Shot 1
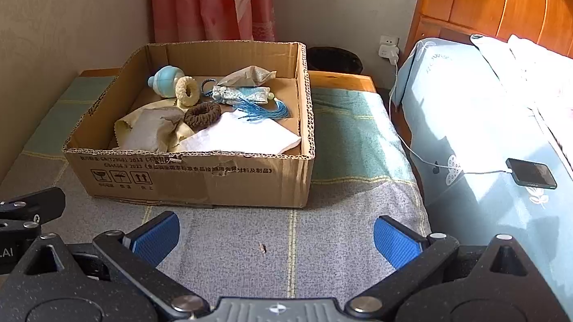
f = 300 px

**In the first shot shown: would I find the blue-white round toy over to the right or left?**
left

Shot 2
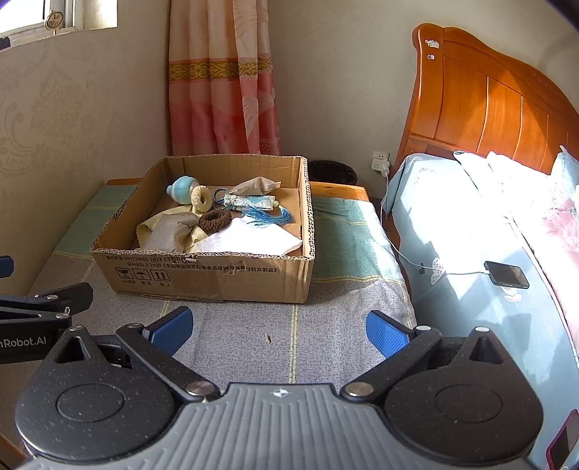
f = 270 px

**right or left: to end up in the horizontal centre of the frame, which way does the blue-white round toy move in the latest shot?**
right

